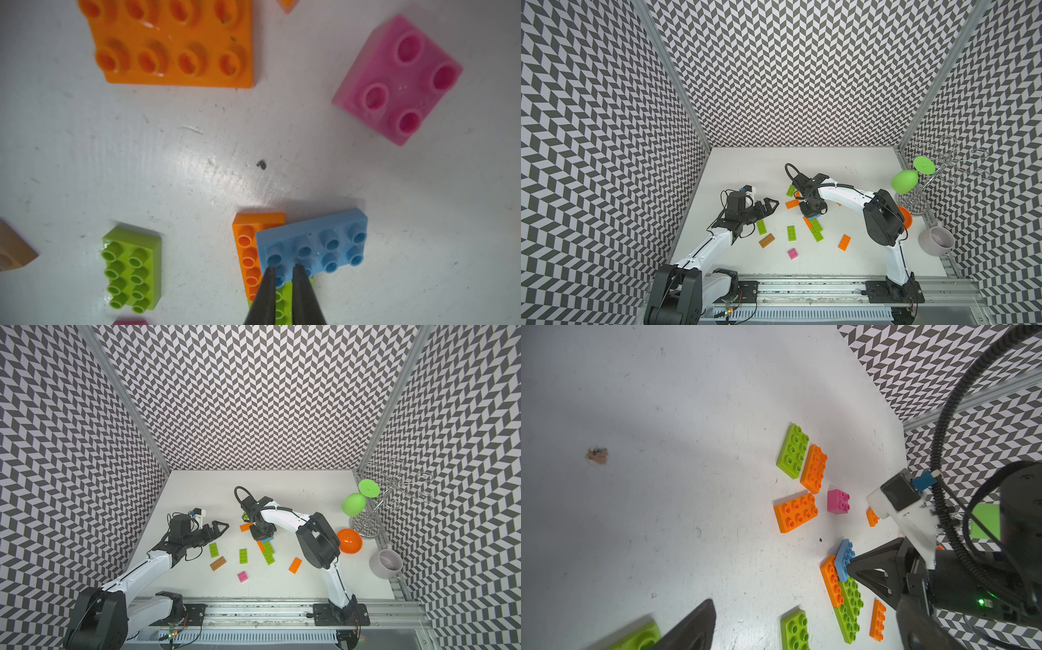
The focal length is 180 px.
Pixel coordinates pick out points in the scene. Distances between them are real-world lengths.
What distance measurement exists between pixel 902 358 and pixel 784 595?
0.619 metres

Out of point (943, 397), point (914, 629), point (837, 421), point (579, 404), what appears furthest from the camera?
point (943, 397)

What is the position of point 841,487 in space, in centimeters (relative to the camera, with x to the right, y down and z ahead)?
(8.1, -2.3, 33.5)

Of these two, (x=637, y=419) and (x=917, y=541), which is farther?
(x=917, y=541)

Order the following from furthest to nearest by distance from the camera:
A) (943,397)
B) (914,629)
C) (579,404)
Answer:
(943,397) > (579,404) > (914,629)

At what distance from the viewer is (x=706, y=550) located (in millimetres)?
157

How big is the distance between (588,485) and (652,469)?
0.112ft

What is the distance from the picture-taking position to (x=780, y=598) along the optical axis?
206 mm

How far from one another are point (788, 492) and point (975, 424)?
78.5 centimetres

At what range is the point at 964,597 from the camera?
17.0 centimetres

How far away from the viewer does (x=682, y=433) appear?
0.504 ft

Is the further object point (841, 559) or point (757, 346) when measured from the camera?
point (841, 559)

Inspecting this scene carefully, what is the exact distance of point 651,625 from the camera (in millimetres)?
125

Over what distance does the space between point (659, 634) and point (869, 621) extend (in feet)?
1.152

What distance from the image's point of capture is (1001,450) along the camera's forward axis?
1.931 feet

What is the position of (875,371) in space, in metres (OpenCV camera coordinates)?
(0.226, -0.351, 0.530)

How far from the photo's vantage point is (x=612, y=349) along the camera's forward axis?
12.8cm

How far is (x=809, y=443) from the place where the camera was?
0.279m

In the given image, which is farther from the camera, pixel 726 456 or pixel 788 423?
pixel 788 423

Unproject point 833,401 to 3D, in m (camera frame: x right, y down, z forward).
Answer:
(0.069, -0.178, 0.349)

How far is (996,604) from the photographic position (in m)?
0.157

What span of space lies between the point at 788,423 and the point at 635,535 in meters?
0.201

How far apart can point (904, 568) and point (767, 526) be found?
0.511 feet
